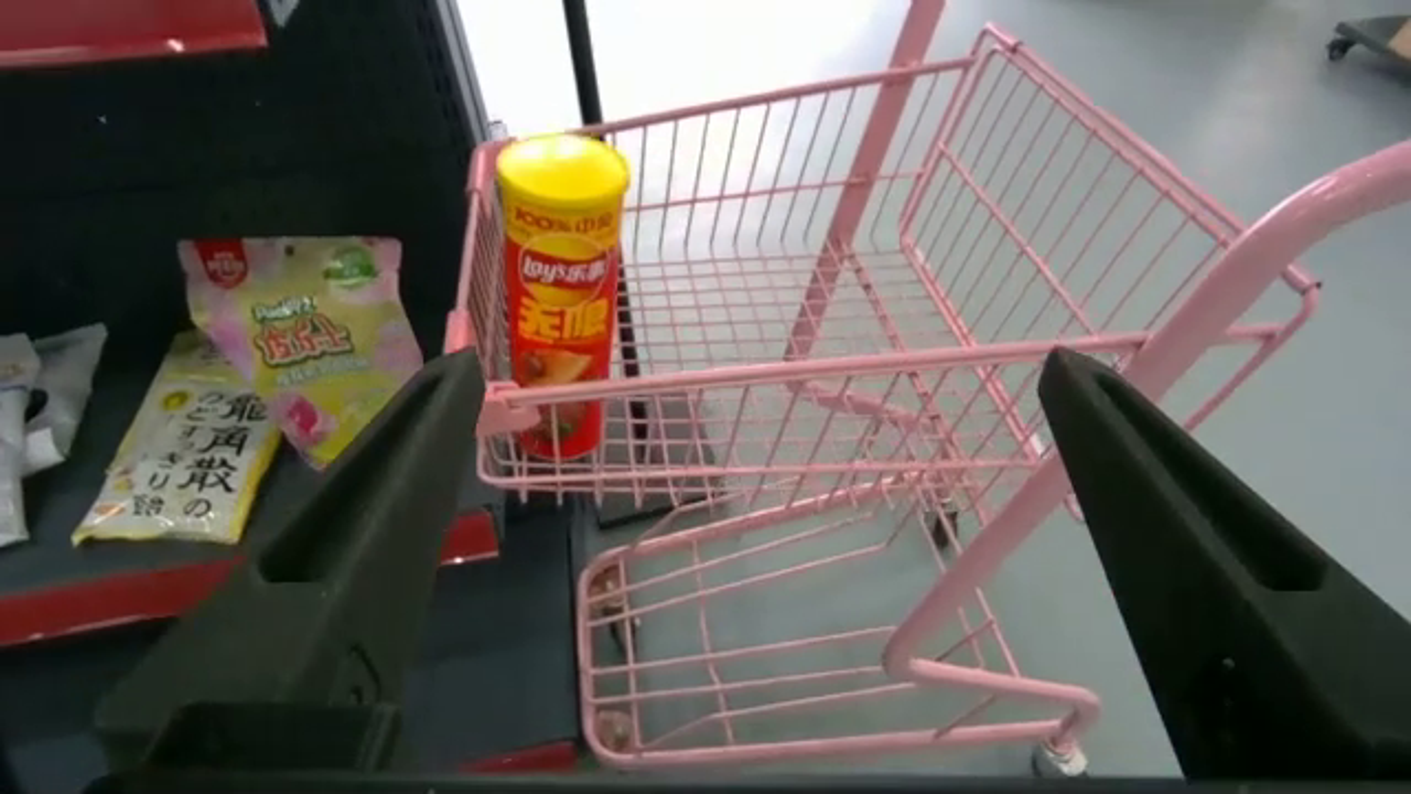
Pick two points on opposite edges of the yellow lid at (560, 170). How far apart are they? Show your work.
True span ≈ 6.6 cm
Edges: (499, 170), (629, 170)
Span in pixels = 629 − 499 = 130 px
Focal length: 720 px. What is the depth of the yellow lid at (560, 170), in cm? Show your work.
Distance from the camera = focal length × true span / span in pixels = 720 × 6.6 / 130 = 36.6 cm
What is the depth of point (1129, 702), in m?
1.004
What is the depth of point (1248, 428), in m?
1.386
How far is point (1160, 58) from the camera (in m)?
2.519
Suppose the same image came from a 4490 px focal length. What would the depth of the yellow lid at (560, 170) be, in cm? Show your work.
Distance from the camera = focal length × true span / span in pixels = 4490 × 6.6 / 130 = 228.0 cm
